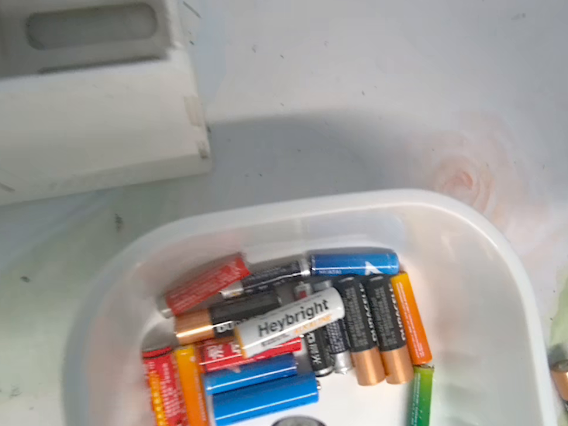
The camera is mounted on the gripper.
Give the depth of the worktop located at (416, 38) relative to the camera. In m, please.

The camera is 0.212m from the worktop located at (416, 38).

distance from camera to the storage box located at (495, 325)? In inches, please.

Roughly 5.9in.

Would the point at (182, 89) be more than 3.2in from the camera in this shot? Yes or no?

Yes

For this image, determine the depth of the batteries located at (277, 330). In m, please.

0.162m from the camera.

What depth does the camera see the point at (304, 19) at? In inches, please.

The point at (304, 19) sits about 8.1in away.

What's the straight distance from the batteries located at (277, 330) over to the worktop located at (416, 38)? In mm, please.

Best guess: 157mm.

